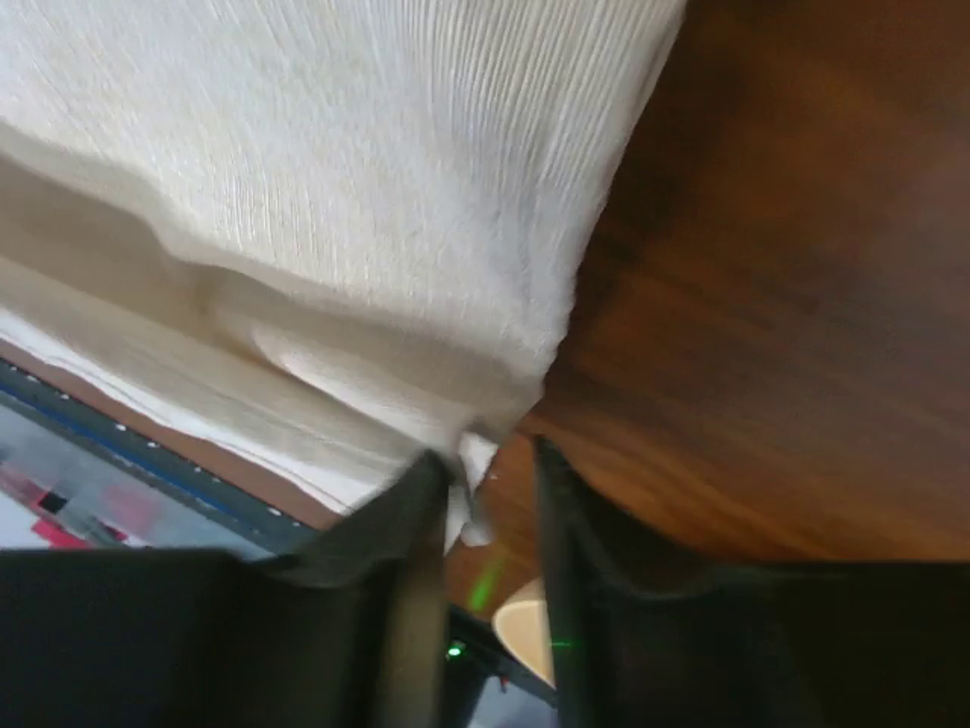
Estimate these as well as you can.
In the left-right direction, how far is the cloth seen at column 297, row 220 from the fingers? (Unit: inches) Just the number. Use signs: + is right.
-1.6
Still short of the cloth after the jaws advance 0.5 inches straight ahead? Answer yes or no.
yes
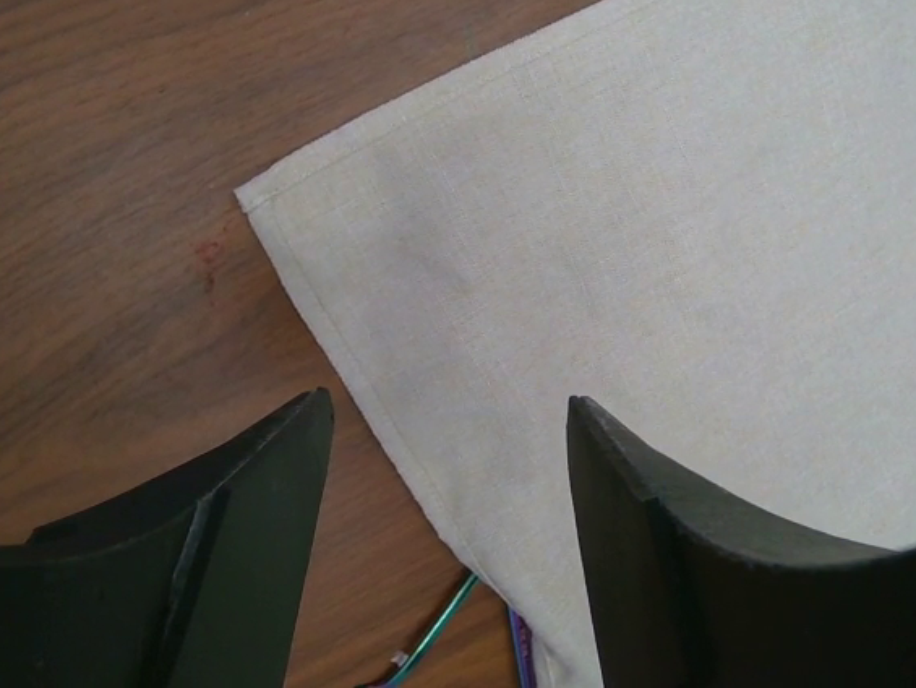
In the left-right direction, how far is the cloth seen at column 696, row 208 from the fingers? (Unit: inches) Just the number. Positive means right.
4.2
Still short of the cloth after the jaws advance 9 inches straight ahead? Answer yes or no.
no
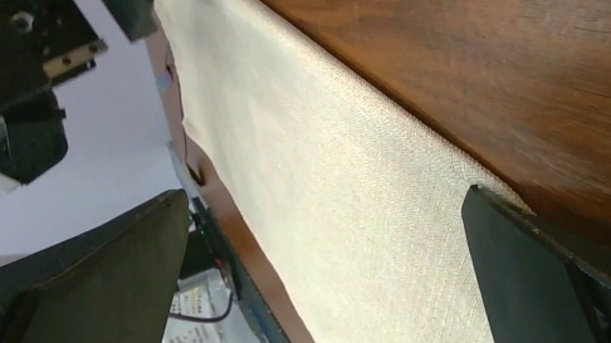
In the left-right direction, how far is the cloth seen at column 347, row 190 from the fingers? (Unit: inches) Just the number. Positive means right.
0.4
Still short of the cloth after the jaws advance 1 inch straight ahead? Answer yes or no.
yes
